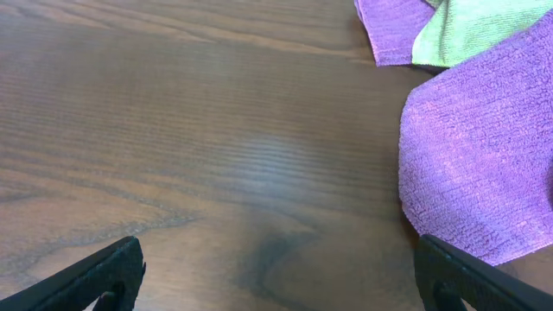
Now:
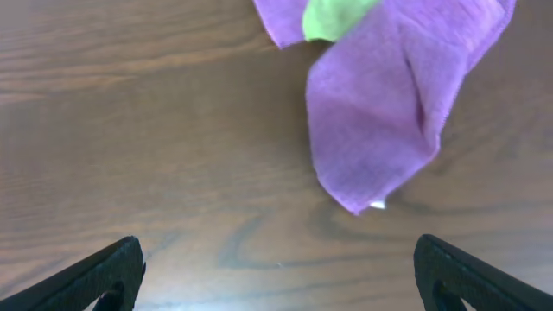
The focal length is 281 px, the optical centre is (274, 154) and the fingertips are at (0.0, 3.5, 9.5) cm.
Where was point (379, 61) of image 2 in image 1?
[517, 89]
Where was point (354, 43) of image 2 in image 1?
[489, 63]
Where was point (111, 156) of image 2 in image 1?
[151, 104]
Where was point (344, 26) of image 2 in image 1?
[469, 51]
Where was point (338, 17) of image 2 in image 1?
[464, 41]
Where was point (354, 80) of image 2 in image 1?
[471, 109]
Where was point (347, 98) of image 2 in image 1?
[456, 130]
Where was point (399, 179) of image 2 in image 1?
[520, 248]
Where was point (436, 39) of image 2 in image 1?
out of view
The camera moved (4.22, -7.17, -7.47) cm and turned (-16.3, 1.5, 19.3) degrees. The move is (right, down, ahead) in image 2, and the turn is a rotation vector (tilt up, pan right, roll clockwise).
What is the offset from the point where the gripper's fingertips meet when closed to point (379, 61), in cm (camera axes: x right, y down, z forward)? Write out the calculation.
Match in image 1: (517, 89)
Lens distortion: small
With the camera's turn undone = (517, 89) rotated by (16.3, -1.5, -19.3) degrees = (489, -91)
Shift in y = -91 - 61 = -152 px
Pixels from centre = -91 - 154 = -245 px
Depth = (focal length * move down - pixels from centre * move ahead) / shift = (281 * (-7.17) - (-245) * (-7.47)) / (-152) = (-2014.77 - 1830.15) / (-152) = -3844.92 / (-152) = 25.3 cm
Right of the camera = (x - centre x) * depth / focal length = (379 - 274) * 25.3 / 281 = 9.5 cm
Down from the camera = (y - centre y) * depth / focal length = (61 - 154) * 25.3 / 281 = -8.4 cm
Offset = (right, down, depth) - fingertips = (9.5, -8.4, 25.3) - (0.0, 3.5, 9.5) = (9.5, -11.9, 15.8) cm
If I closed now, would that point be between the fingertips? no
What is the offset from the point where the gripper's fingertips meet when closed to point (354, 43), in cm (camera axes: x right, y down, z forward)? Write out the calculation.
Match in image 1: (489, 63)
Lens distortion: small
With the camera's turn undone = (489, 63) rotated by (16.3, -1.5, -19.3) degrees = (454, -115)
Shift in y = -115 - 43 = -158 px
Pixels from centre = -115 - 154 = -269 px
Depth = (focal length * move down - pixels from centre * move ahead) / shift = (281 * (-7.17) - (-269) * (-7.47)) / (-158) = (-2014.77 - 2009.43) / (-158) = -4024.2 / (-158) = 25.5 cm
Right of the camera = (x - centre x) * depth / focal length = (354 - 274) * 25.5 / 281 = 7.3 cm
Down from the camera = (y - centre y) * depth / focal length = (43 - 154) * 25.5 / 281 = -10.1 cm
Offset = (right, down, depth) - fingertips = (7.3, -10.1, 25.5) - (0.0, 3.5, 9.5) = (7.3, -13.6, 16.0) cm
If I closed now, would that point be between the fingertips? no
